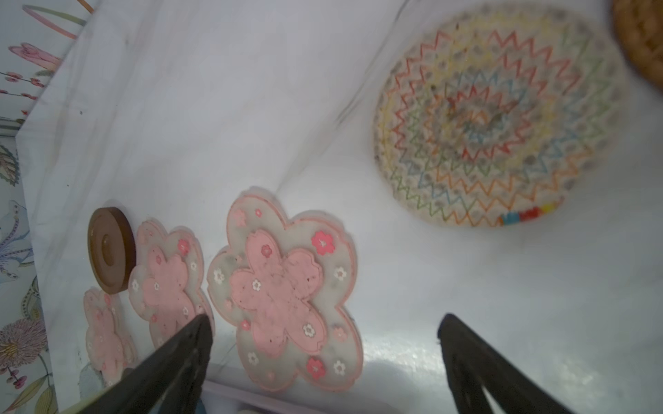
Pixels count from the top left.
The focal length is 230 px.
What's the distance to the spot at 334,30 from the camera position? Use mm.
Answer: 155 mm
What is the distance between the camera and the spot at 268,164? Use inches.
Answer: 7.3 in
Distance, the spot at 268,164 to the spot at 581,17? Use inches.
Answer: 7.2 in
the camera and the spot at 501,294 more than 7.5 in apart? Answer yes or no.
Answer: No
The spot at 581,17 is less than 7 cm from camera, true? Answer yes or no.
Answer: No
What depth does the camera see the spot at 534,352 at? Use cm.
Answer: 11.5 cm
